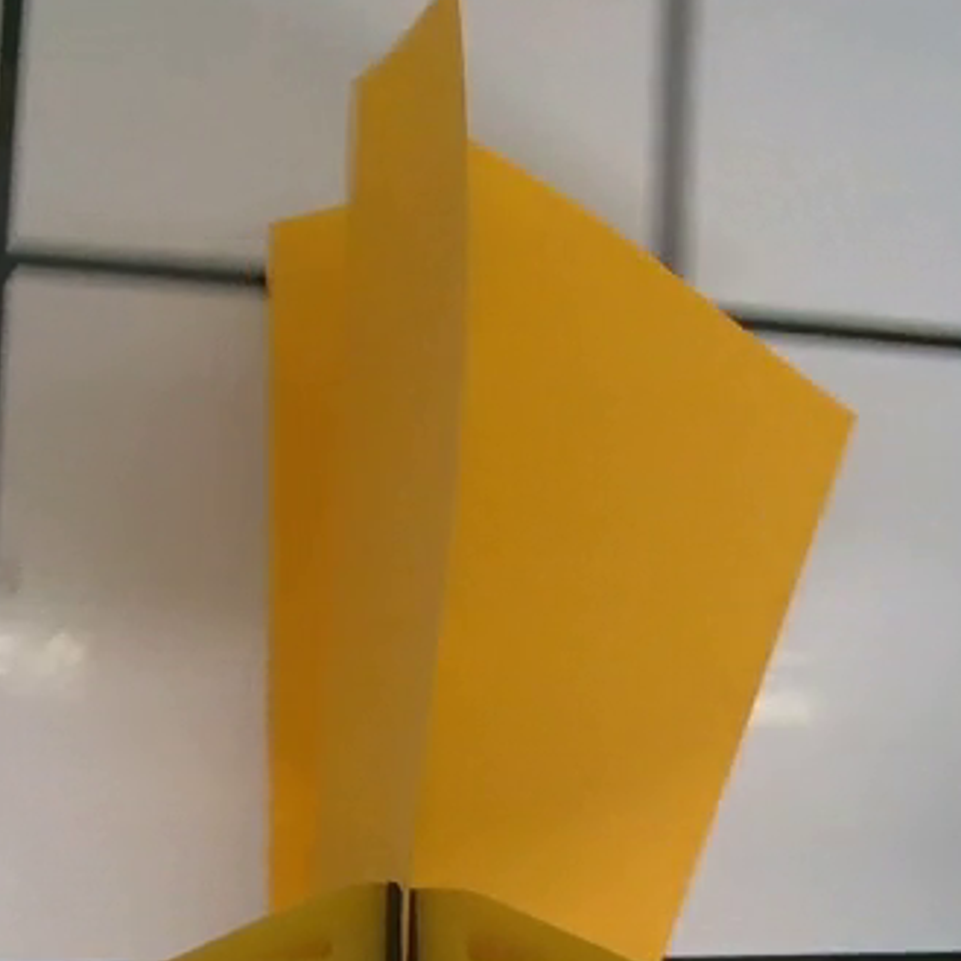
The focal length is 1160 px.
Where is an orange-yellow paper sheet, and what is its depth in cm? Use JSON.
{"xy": [556, 477], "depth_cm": 17.1}
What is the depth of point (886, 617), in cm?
18.4
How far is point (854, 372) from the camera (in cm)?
18.4
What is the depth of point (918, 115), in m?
0.187
